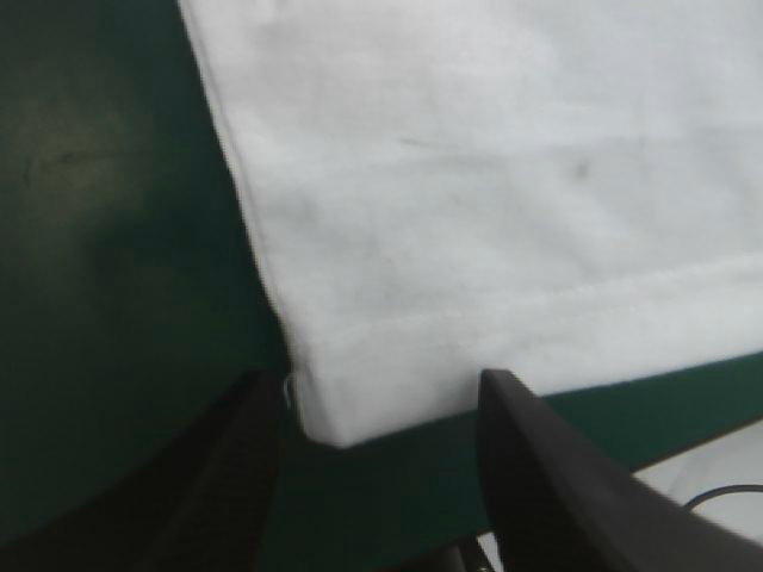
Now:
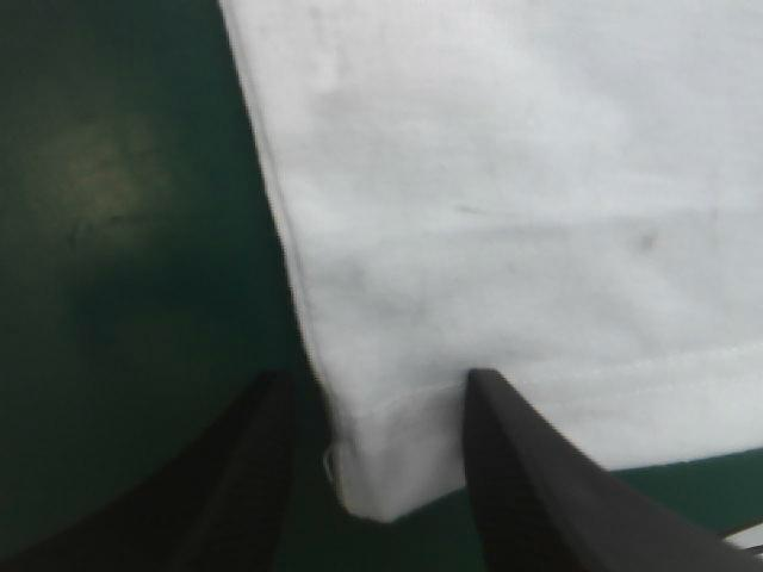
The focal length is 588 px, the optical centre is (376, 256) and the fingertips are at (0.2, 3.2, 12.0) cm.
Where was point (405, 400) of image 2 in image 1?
[362, 331]
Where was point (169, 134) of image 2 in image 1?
[117, 69]
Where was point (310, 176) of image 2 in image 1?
[255, 109]
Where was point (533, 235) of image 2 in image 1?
[474, 166]
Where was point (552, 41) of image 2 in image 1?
out of view
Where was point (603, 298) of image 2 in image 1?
[543, 226]
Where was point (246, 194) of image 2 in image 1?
[195, 128]
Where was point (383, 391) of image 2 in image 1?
[338, 321]
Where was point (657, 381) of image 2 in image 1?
[599, 306]
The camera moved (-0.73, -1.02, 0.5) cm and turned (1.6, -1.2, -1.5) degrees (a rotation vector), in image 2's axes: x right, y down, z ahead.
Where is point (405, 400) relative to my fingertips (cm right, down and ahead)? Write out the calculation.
In image 1: (362, 331)
Lens distortion: small
Without the rotation = (362, 331) rotated by (-1.6, 1.2, 1.5) degrees = (372, 347)
Disparity in y = 347 − 400 = -53 px
Pixels from centre = 347 − 256 = 91 px
Depth = (focal length × move down − pixels from centre × move ahead) / disparity = (588 × (-1.02) − 91 × 0.5) / (-53) = (-599.76 − 45.5) / (-53) = -645.26 / (-53) = 12.2 cm
Right of the camera = (x − centre x) × depth / focal length = (405 − 376) × 12.2 / 588 = 0.6 cm
Down from the camera = (y − centre y) × depth / focal length = (400 − 256) × 12.2 / 588 = 3.0 cm
Offset = (right, down, depth) − fingertips = (0.6, 3.0, 12.2) − (0.2, 3.2, 12.0) = (0.4, -0.2, 0.2) cm
Would the fingertips close on that exact spot? yes
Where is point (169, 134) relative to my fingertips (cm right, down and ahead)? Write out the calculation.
In image 1: (117, 69)
Lens distortion: small
Without the rotation = (117, 69) rotated by (-1.6, 1.2, 1.5) degrees = (138, 82)
Disparity in y = 82 − 134 = -52 px
Pixels from centre = 82 − 256 = -174 px
Depth = (focal length × move down − pixels from centre × move ahead) / disparity = (588 × (-1.02) − (-174) × 0.5) / (-52) = (-599.76 − (-87)) / (-52) = -512.76 / (-52) = 9.9 cm
Right of the camera = (x − centre x) × depth / focal length = (169 − 376) × 9.9 / 588 = -3.5 cm
Down from the camera = (y − centre y) × depth / focal length = (134 − 256) × 9.9 / 588 = -2.1 cm
Offset = (right, down, depth) − fingertips = (-3.5, -2.1, 9.9) − (0.2, 3.2, 12.0) = (-3.7, -5.3, -2.1) cm
Would the fingertips close on that exact spot? no
